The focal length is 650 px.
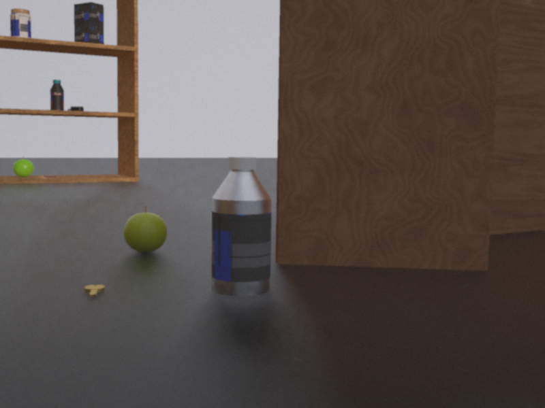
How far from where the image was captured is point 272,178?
281.2cm

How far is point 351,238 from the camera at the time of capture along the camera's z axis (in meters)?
0.858

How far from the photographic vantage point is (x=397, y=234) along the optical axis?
33.53 inches

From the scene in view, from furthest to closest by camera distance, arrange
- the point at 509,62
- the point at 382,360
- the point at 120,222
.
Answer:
the point at 120,222
the point at 509,62
the point at 382,360

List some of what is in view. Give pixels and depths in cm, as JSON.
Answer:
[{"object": "bottle", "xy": [241, 232], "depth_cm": 68.0}, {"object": "key", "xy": [94, 290], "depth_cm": 69.1}]

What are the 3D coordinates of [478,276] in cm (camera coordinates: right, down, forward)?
(25.8, 9.1, 80.9)

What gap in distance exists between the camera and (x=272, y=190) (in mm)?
2130

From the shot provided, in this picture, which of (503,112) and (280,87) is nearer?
(280,87)

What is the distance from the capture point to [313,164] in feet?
2.799

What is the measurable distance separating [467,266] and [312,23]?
37.6 cm

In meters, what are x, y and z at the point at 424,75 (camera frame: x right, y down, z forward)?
(0.195, -0.164, 0.829)

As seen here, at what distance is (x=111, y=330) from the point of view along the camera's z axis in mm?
557

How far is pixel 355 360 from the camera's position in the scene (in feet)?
1.614

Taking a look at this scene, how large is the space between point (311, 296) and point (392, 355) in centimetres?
19.5

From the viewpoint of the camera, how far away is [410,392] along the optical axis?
42.9 cm

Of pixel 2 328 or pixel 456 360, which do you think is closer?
pixel 456 360

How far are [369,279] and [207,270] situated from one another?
7.97 inches

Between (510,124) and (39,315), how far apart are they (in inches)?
34.90
